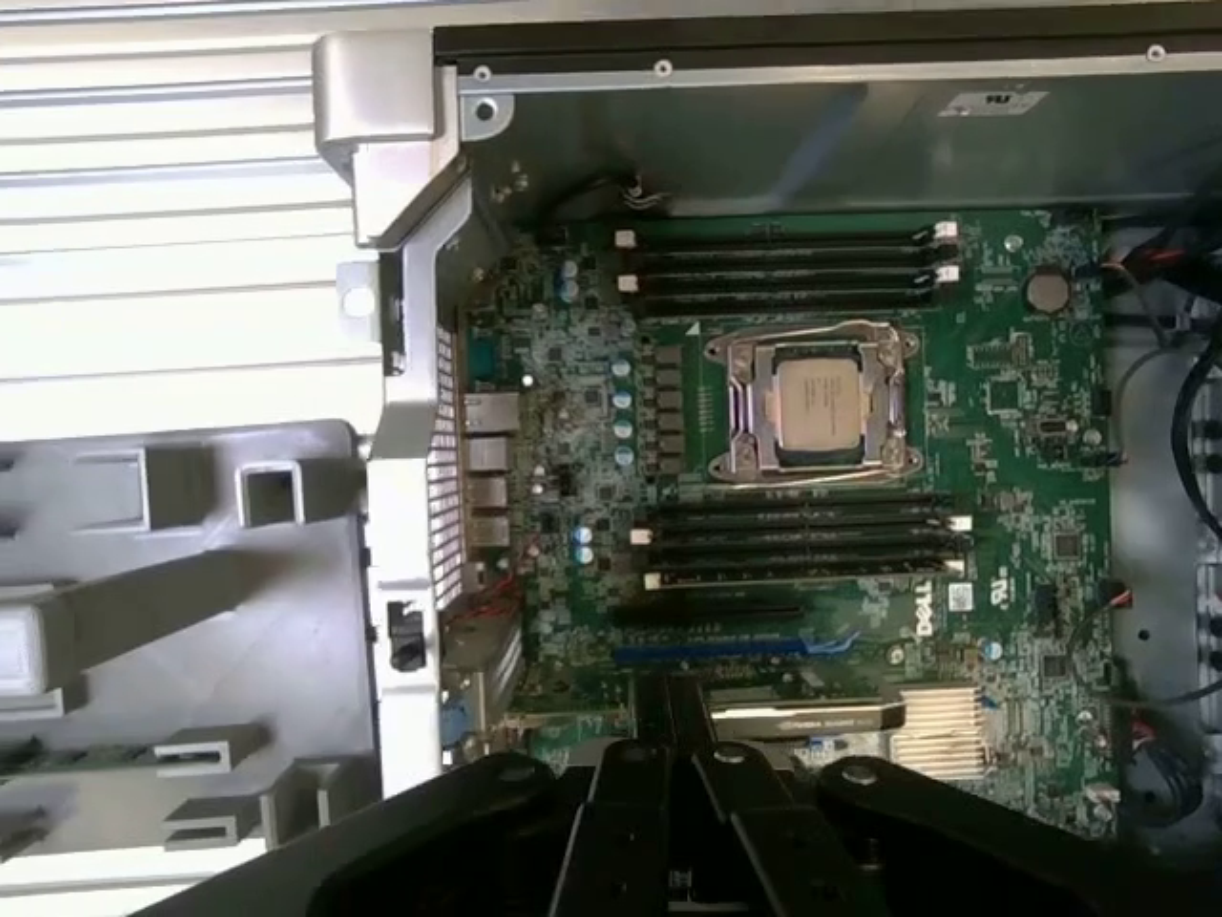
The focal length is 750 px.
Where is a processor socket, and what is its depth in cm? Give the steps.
Position in the image: (816, 392)
Edges: (730, 406), (903, 401)
Apparent size = sqrt((903 - 730)^2 + (406 - 401)^2) = 173 px
Actual size ≈ 8.2 cm
Distance from the camera = focal length * actual size / apparent size = 750 * 8.2 / 173 = 35.5 cm
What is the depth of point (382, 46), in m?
0.206
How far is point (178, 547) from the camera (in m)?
0.371
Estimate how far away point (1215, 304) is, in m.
0.350
